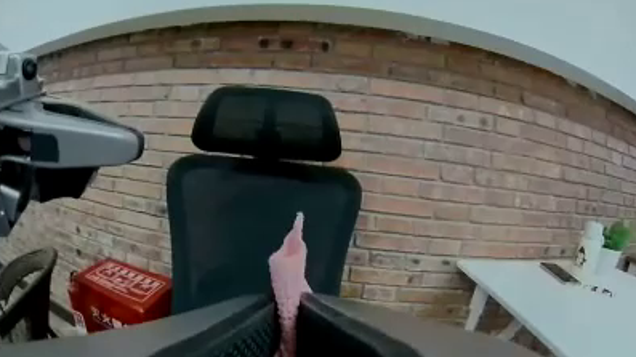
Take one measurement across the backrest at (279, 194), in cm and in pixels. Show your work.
Real size ~ 55.1 cm
Endpoints: (167, 202), (359, 190)
Size in pixels = sqrt((359 - 167)**2 + (202 - 190)**2) = 192 px
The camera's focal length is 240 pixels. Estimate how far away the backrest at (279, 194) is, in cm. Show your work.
Depth = focal length * real size / size in pixels = 240 * 55.1 / 192 = 68.9 cm
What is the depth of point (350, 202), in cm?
67.5
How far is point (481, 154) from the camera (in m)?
0.686
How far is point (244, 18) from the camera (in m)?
0.706
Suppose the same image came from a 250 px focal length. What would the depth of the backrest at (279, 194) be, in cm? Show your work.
Depth = focal length * real size / size in pixels = 250 * 55.1 / 192 = 71.7 cm
